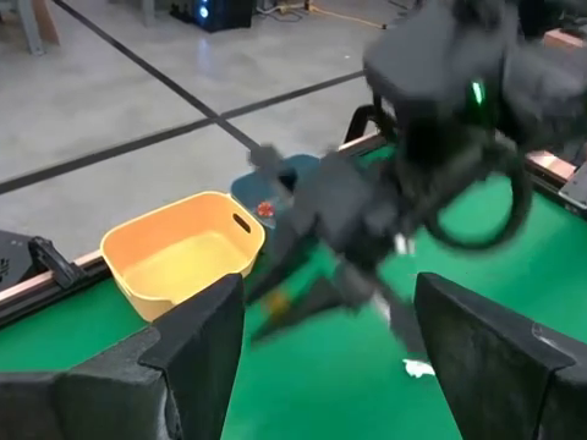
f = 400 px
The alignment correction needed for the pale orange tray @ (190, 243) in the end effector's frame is 13.5 centimeters left and 12.9 centimeters down.
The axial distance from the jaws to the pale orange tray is 33.9 centimeters.
